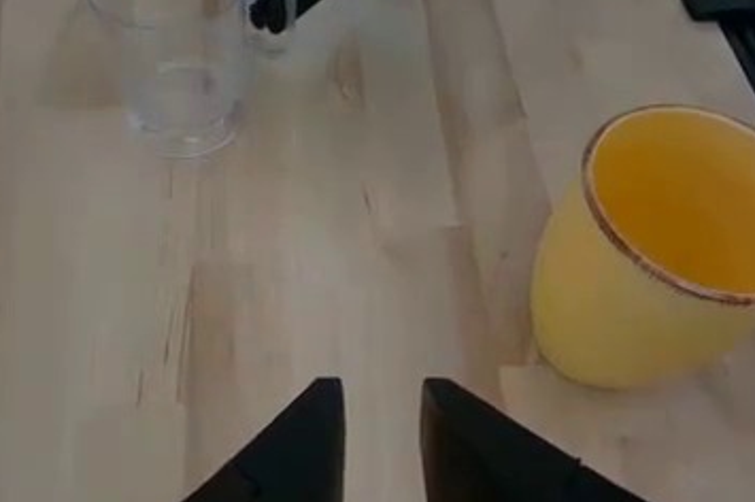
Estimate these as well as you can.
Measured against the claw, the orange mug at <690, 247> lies right.
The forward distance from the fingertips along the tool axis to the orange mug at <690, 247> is 0.185 m.
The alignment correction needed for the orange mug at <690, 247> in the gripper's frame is 0.141 m right and 0.023 m down.
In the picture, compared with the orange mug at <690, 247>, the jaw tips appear lower.
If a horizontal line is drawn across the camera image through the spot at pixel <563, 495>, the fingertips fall above it.
